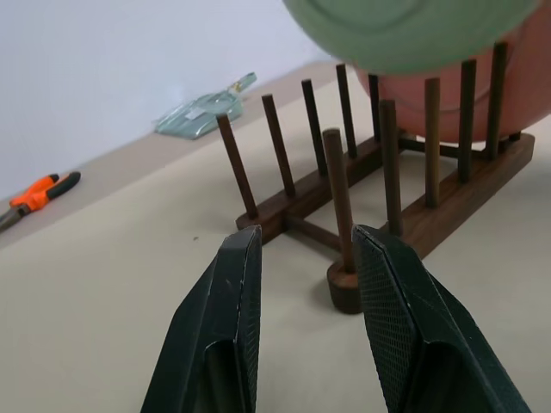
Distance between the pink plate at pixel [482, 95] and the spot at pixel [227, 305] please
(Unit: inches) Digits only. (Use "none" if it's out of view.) 9.9
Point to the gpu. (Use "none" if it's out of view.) none
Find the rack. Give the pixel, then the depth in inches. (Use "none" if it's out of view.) [344, 207], 6.4 inches
